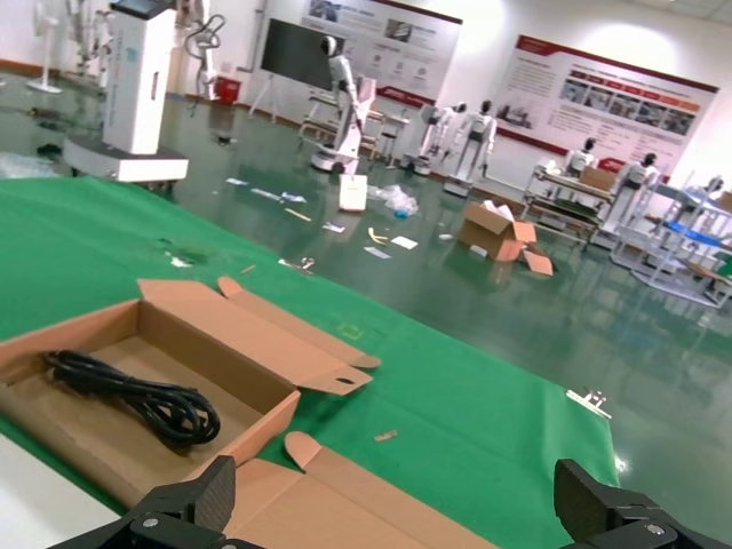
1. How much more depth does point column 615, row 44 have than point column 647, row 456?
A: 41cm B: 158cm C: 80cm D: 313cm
D
